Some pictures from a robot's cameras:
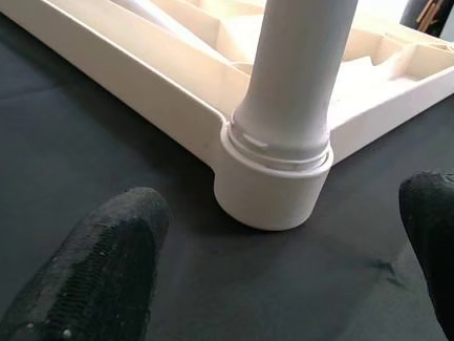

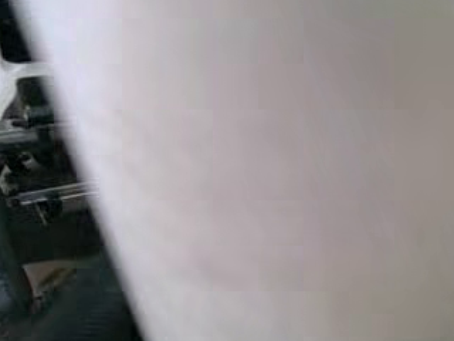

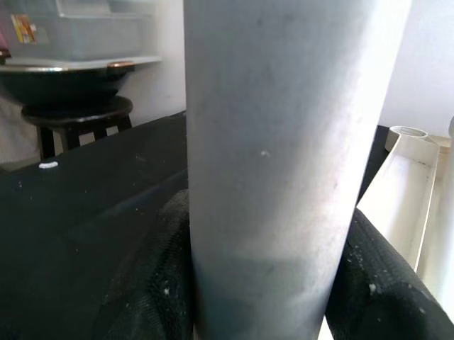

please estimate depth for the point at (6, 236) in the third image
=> Roughly 24.6 cm
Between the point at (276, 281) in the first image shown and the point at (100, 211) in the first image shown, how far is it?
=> Roughly 12.2 cm
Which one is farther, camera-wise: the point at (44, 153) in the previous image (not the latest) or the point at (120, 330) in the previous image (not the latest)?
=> The point at (44, 153) in the previous image (not the latest)
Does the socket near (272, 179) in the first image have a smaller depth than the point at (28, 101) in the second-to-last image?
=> Yes
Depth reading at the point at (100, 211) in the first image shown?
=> Roughly 8.3 cm
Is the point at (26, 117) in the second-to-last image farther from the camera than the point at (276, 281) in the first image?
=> Yes
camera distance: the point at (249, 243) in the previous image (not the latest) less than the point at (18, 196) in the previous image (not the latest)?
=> Yes
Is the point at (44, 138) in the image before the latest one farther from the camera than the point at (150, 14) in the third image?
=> No
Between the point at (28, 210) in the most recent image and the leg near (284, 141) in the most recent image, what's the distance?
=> Roughly 31.0 cm
